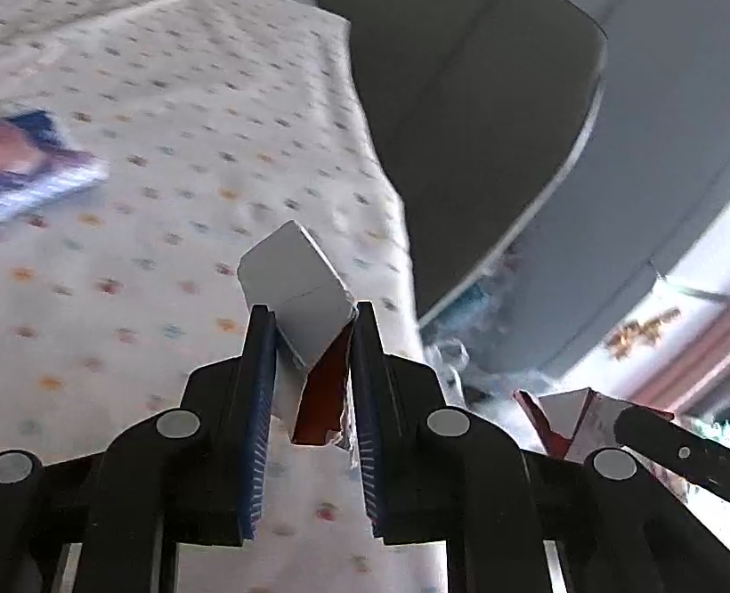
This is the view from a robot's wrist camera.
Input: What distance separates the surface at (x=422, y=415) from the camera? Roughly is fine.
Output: 9 centimetres.
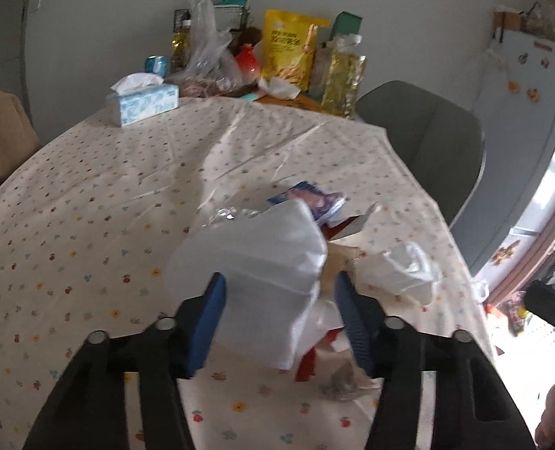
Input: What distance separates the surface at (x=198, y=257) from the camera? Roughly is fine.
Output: 14 centimetres.
